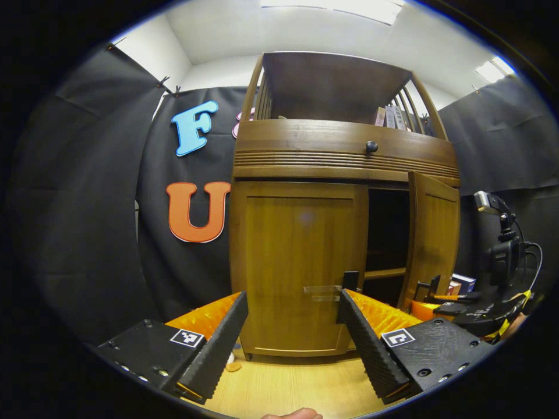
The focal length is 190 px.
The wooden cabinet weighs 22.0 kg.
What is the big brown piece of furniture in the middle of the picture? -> A wooden cabinet
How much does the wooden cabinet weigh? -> The wooden cabinet weighs 22.0 kg.
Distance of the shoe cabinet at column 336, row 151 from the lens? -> 326 millimeters
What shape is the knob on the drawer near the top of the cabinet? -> Round
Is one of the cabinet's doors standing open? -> Yes, the door on the right is open.
